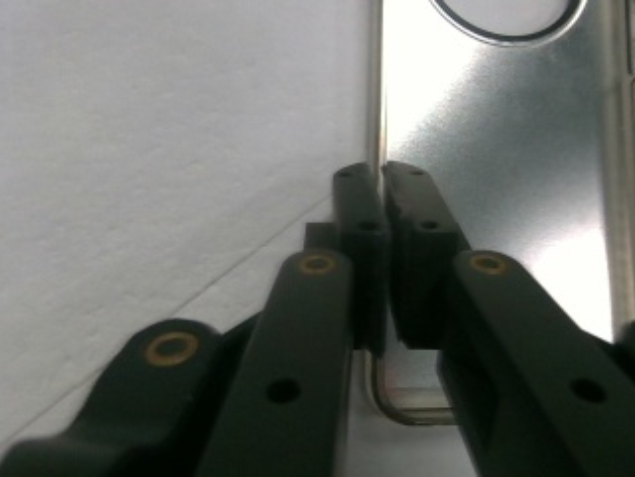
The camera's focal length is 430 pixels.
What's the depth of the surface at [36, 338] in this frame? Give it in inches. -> Maybe 3.9 inches.
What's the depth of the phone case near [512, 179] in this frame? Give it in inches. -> Maybe 4.6 inches.
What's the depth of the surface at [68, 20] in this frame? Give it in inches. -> Maybe 4.3 inches.
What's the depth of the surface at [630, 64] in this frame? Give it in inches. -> Maybe 5.0 inches.
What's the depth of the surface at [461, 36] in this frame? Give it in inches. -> Maybe 4.8 inches.
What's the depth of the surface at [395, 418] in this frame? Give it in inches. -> Maybe 4.0 inches.
